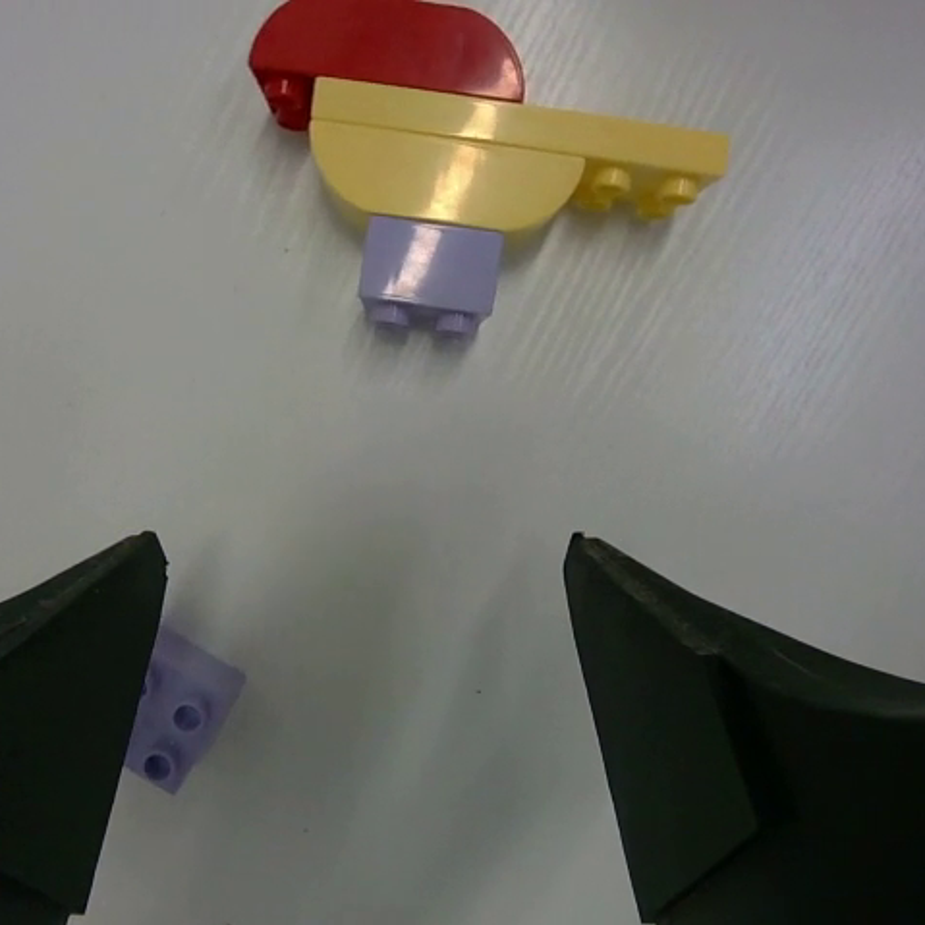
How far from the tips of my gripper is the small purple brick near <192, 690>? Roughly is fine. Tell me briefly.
About 0.08 meters straight-line.
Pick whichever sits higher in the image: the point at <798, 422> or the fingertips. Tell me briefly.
In the image, the point at <798, 422> appears higher than the fingertips.
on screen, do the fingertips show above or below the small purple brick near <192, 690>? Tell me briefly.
The fingertips appear above the small purple brick near <192, 690> in the image.
